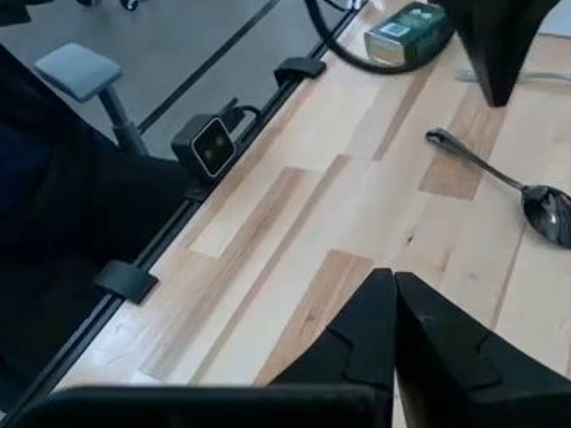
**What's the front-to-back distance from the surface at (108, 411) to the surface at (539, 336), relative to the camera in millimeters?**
237 mm

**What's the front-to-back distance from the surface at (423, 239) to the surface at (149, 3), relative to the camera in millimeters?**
3119 mm

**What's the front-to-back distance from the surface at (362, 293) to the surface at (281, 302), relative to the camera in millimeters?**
264 mm

